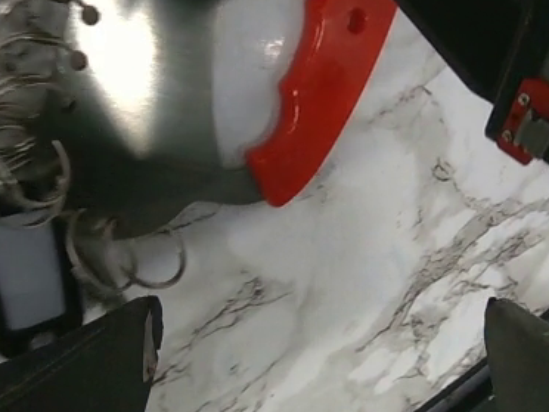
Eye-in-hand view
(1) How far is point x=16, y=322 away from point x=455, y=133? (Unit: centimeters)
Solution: roughly 16.2 cm
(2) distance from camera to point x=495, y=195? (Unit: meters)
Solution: About 0.250 m from the camera.
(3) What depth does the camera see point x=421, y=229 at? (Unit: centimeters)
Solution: Somewhere near 22.9 cm.
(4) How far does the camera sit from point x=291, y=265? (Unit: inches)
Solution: Somewhere near 7.8 in.
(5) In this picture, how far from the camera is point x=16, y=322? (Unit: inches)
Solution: Looks like 6.0 in.
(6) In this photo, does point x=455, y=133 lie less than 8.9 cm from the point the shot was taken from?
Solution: Nope
